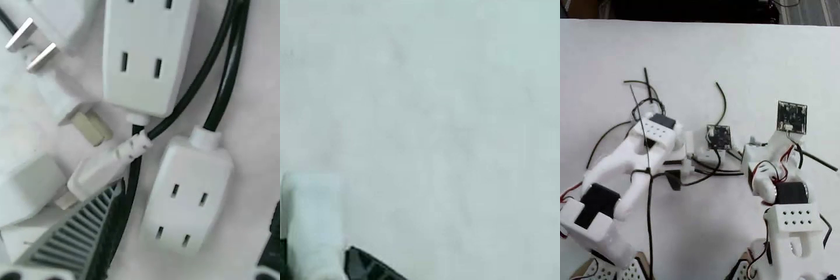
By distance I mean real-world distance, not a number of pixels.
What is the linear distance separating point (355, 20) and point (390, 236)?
83mm

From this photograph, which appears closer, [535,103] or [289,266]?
[289,266]

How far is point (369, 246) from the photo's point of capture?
197mm

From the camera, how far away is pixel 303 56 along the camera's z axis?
0.722 feet

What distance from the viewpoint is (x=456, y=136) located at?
0.209 m

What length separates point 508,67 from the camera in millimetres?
217

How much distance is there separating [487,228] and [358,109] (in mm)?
62

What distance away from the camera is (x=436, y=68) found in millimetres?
218

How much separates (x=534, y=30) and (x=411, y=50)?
0.143ft

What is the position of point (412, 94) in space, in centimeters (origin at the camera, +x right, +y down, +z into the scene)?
(-0.3, -1.6, 21.5)

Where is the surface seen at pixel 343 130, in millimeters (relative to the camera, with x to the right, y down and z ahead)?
(-27, -4, 211)

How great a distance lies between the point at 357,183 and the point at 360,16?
0.065m

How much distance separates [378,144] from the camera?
8.22 inches

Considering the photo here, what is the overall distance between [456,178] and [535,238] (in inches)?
1.28

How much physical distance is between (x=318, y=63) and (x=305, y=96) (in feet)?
0.045

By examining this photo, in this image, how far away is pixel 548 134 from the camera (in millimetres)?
209

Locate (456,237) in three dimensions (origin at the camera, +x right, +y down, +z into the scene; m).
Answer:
(0.012, 0.033, 0.198)

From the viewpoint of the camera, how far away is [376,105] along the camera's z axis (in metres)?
0.214

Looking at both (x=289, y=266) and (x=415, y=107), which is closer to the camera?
(x=289, y=266)

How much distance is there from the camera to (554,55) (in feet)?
0.716
